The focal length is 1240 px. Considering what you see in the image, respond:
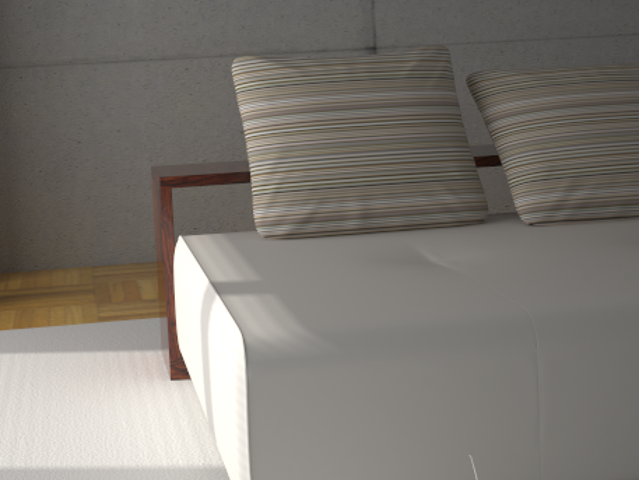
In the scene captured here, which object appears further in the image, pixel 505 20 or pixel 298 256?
pixel 505 20

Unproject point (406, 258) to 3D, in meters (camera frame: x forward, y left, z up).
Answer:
(3.68, -0.25, -0.05)

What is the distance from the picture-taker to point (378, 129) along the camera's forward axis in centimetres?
413

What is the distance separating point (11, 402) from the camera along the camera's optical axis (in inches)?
164

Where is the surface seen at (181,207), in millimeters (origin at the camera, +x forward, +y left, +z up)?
(6675, 751, 175)

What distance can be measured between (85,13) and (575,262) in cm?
375

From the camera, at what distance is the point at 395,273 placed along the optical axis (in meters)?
3.41

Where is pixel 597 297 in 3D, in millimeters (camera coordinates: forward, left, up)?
(3021, -662, -134)

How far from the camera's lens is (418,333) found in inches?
112

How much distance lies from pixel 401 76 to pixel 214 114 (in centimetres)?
252

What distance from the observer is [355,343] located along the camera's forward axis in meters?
2.81

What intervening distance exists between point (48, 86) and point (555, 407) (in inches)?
166

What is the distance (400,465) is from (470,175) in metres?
1.54

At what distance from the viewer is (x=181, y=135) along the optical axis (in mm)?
6614

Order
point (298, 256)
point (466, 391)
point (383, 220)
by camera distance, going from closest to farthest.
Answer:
point (466, 391) < point (298, 256) < point (383, 220)

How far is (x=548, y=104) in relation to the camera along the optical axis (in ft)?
14.1

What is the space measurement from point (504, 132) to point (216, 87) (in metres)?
2.65

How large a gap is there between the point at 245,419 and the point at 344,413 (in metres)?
0.22

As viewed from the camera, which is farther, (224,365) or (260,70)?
(260,70)

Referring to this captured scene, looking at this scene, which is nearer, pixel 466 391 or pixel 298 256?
pixel 466 391

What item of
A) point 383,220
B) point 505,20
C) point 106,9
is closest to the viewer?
point 383,220

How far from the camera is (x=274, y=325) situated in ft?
9.38

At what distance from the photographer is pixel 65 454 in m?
3.62
